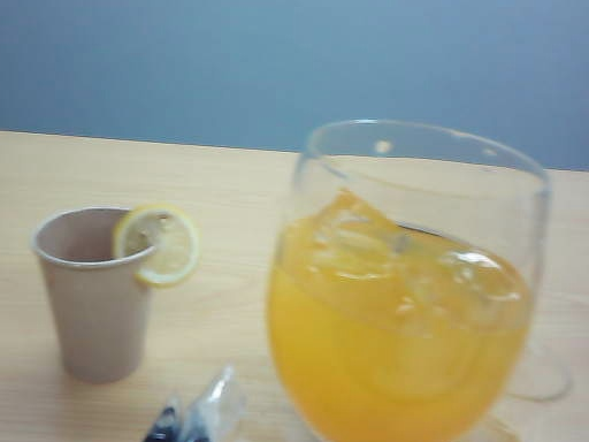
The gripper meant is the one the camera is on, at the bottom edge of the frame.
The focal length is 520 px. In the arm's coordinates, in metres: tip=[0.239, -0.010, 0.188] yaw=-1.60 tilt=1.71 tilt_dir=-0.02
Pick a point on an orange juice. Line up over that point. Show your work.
Orange juice: at (395, 344)
Spot straight below the gripper: below the image
Error right in the image ≈ 0.052 m
Error up in the image ≈ 0.042 m
Image right, in the arm's axes = (cos(yaw), sin(yaw)) = (cos(-1.60), sin(-1.60)) = (-0.029, -1.000)
Image up, in the arm's axes = (-sin(yaw), cos(yaw)) = (1.000, -0.029)
Move = error right × image right + error up × image up = 0.052 × (-0.029, -1.000) + 0.042 × (1.000, -0.029) = (0.040, -0.053) m
Target = tip + move = (0.239, -0.010) + (0.040, -0.053) = (0.279, -0.063) m
Distance to move = √(0.040² + (-0.053)²) = 0.066 m
Lined up before moving (within 0.02 m)? 0.066 ≥ 0.02, so no
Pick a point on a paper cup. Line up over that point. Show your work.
Paper cup: at (100, 288)
Spot straight below the gripper: below the image
Error right in the image ≈ -0.062 m
Error up in the image ≈ 0.181 m
Image right, in the arm's axes = (cos(yaw), sin(yaw)) = (cos(-1.60), sin(-1.60)) = (-0.029, -1.000)
Image up, in the arm's axes = (-sin(yaw), cos(yaw)) = (1.000, -0.029)
Move = error right × image right + error up × image up = -0.062 × (-0.029, -1.000) + 0.181 × (1.000, -0.029) = (0.183, 0.057) m
Target = tip + move = (0.239, -0.010) + (0.183, 0.057) = (0.422, 0.047) m
Distance to move = √(0.183² + 0.057²) = 0.192 m
Lined up before moving (within 0.02 m)? 0.192 ≥ 0.02, so no
